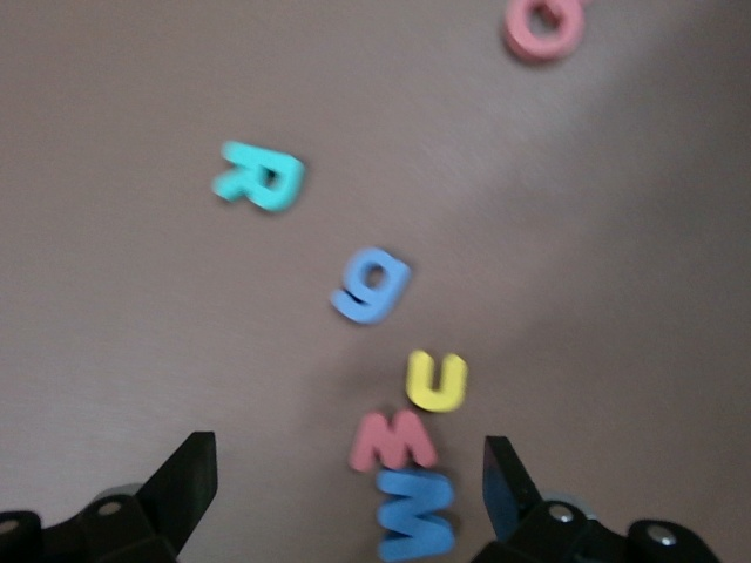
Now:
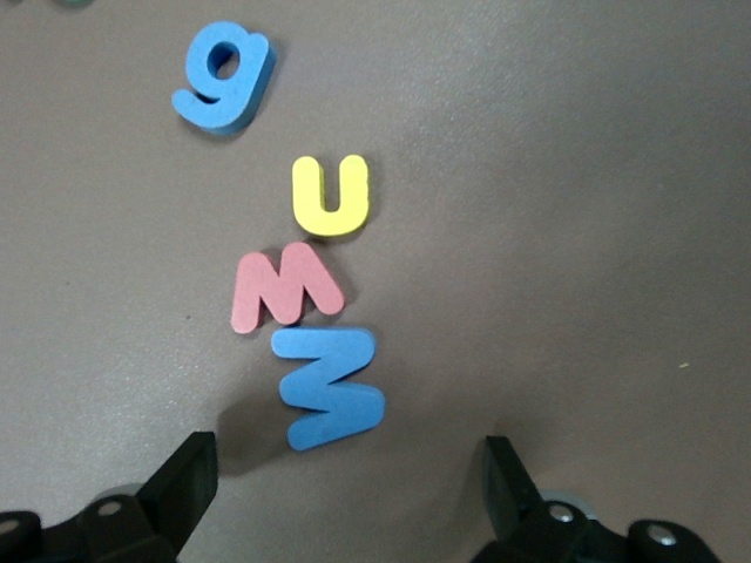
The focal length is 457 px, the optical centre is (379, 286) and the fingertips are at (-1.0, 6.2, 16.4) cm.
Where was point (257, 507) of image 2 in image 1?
out of view
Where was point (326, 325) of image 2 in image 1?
[419, 473]
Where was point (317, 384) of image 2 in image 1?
[407, 515]
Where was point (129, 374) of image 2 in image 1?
[261, 484]
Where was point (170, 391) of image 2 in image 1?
[291, 500]
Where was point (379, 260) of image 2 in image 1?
[464, 431]
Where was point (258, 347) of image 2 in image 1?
[366, 480]
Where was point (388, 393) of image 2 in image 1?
[458, 531]
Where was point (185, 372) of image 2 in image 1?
[306, 488]
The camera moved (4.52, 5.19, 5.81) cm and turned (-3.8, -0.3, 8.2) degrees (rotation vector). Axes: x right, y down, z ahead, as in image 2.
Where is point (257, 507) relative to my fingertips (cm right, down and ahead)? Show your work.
In image 1: out of view, so can't triangulate
Depth by eye ≈ 15.0 cm
Right of the camera = (x - centre x) · depth / focal length = (257 - 379) · 15.0 / 457 = -4.0 cm
Down from the camera = (y - centre y) · depth / focal length = (507 - 286) · 15.0 / 457 = 7.3 cm
Offset = (right, down, depth) - fingertips = (-4.0, 7.3, 15.0) - (-1.0, 6.2, 16.4) = (-3.0, 1.1, -1.4) cm
Between the fingers? maybe
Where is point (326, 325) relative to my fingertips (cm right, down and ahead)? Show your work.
In image 1: (419, 473)
Lens distortion: small
Without the rotation = (419, 473) rotated by (3.8, 0.3, -8.2) degrees = (444, 431)
Disparity in x = 444 - 326 = 118 px
Pixels from centre = 444 - 379 = 65 px
Depth = (focal length · move right - pixels from centre · move ahead) / disparity = (457 · 4.52 - 65 · 5.81) / 118 = (2065.64 - 377.65) / 118 = 1687.99 / 118 = 14.3 cm
Right of the camera = (x - centre x) · depth / focal length = (326 - 379) · 14.3 / 457 = -1.7 cm
Down from the camera = (y - centre y) · depth / focal length = (325 - 286) · 14.3 / 457 = 1.2 cm
Offset = (right, down, depth) - fingertips = (-1.7, 1.2, 14.3) - (-1.0, 6.2, 16.4) = (-0.7, -5.0, -2.1) cm
Between the fingers? no
